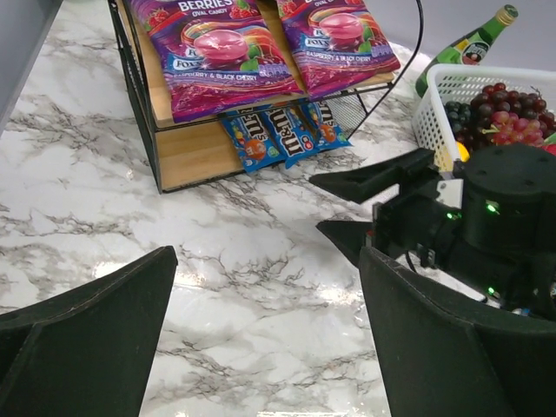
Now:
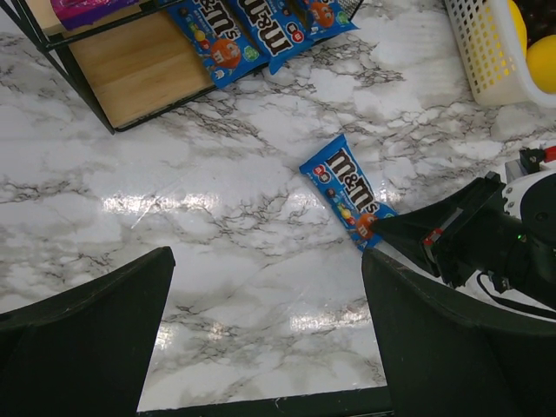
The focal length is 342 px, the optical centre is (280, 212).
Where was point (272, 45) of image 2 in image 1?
[289, 149]
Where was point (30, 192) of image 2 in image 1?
[86, 228]
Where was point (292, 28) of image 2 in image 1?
[305, 139]
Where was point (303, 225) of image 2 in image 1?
[297, 287]
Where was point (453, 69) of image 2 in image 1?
hidden
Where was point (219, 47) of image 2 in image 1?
[251, 144]
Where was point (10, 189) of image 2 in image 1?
[72, 224]
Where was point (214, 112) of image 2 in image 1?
[238, 189]
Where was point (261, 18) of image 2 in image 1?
[283, 130]
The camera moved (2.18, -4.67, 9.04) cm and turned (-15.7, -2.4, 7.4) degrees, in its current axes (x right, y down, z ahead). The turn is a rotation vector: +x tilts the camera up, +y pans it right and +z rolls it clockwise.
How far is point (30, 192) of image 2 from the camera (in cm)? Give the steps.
In image 1: (86, 228)
Lens distortion: small
With the camera's turn undone = (86, 228) rotated by (15.7, 2.4, -7.4) degrees = (99, 158)
Shift in x = 99 - 30 = 69 px
Pixels from centre = 99 - 280 = -181 px
Depth = (focal length * move right - pixels from centre * move ahead) / shift = (342 * 2.18 - (-181) * 9.04) / 69 = (745.56 - (-1636.24)) / 69 = 2381.8 / 69 = 34.5 cm
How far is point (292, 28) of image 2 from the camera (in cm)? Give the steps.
In image 1: (305, 139)
Lens distortion: small
With the camera's turn undone = (305, 139) rotated by (15.7, 2.4, -7.4) degrees = (306, 28)
Shift in x = 306 - 292 = 14 px
Pixels from centre = 306 - 280 = 26 px
Depth = (focal length * move right - pixels from centre * move ahead) / shift = (342 * 2.18 - 26 * 9.04) / 14 = (745.56 - 235.04) / 14 = 510.52 / 14 = 36.5 cm
